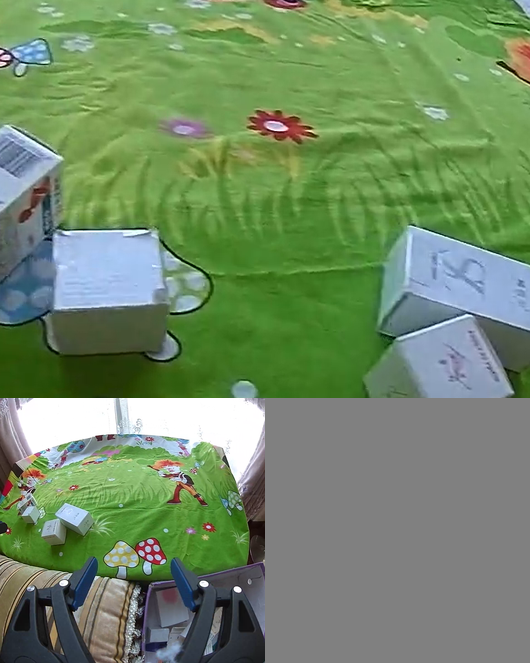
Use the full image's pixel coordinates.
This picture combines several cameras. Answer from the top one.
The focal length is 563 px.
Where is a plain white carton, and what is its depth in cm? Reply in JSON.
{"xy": [107, 291], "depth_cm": 20.2}
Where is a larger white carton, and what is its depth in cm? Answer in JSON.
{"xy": [467, 296], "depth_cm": 24.5}
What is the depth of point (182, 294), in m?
0.25
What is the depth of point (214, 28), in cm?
39.1
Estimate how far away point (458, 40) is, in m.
0.48
